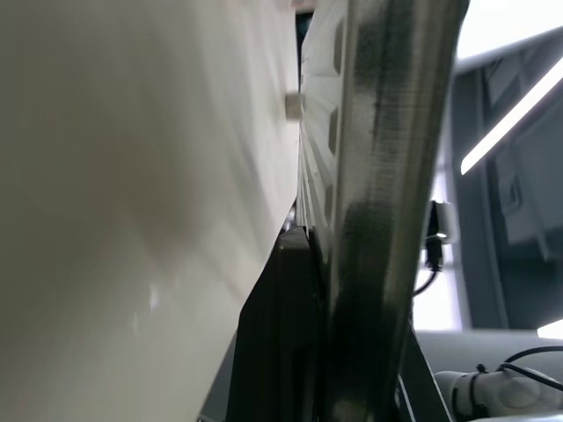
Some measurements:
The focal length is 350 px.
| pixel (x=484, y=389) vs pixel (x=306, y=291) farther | Pixel (x=484, y=389) |
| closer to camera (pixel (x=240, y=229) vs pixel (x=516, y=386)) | Pixel (x=240, y=229) |
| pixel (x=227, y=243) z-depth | 20.7 cm |
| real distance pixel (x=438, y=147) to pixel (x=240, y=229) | 19.2 cm |
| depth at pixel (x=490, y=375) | 37.1 cm |
